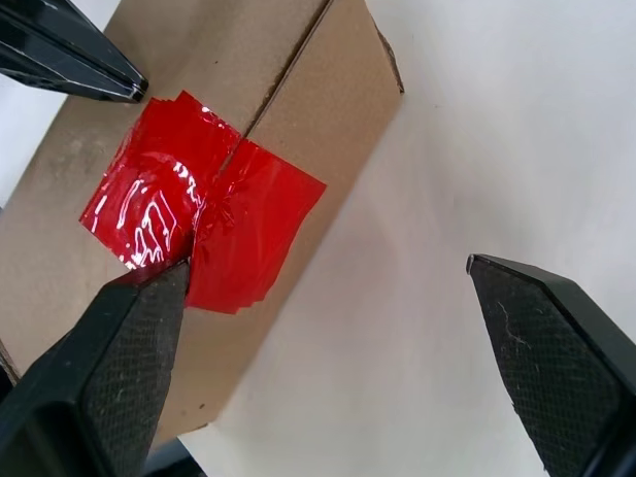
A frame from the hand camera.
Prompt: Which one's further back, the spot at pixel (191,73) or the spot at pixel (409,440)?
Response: The spot at pixel (409,440)

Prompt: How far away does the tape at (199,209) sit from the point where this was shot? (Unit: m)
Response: Roughly 0.102m

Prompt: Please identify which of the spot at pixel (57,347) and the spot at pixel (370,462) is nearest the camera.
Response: The spot at pixel (57,347)

